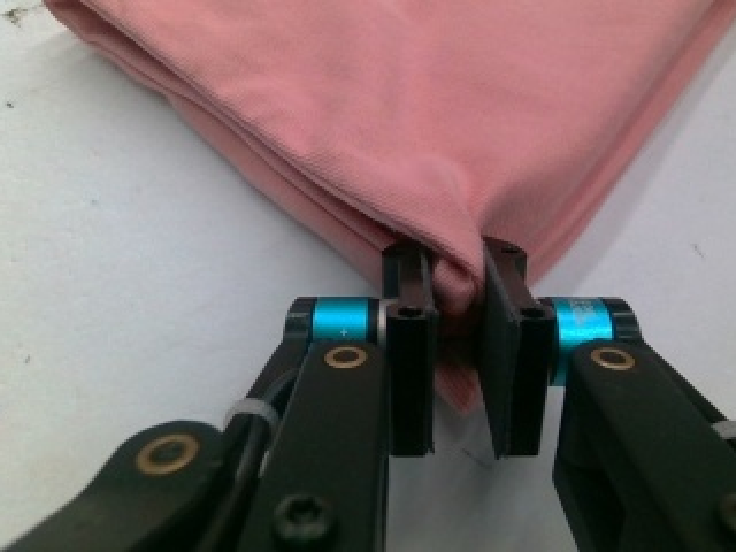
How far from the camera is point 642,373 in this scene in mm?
64

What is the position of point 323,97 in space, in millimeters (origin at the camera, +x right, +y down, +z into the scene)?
(-10, -42, 118)

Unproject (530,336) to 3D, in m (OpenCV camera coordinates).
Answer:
(0.024, 0.009, 0.072)

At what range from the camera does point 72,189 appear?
13.6cm

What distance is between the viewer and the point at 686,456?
0.167ft

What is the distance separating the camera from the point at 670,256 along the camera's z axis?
11.8cm

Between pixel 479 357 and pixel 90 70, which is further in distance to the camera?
pixel 90 70

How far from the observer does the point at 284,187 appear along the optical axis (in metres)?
0.121

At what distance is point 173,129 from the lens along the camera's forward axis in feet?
0.478

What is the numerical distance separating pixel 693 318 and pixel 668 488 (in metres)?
0.079

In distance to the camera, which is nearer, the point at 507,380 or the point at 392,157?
the point at 507,380

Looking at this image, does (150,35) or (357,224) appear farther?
(150,35)

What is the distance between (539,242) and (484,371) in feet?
0.119

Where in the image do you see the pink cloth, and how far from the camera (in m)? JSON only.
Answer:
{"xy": [424, 127], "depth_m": 0.115}

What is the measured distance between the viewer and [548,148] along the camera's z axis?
10.9 centimetres

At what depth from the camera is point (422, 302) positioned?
7.7 cm

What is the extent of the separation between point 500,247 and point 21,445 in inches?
4.03
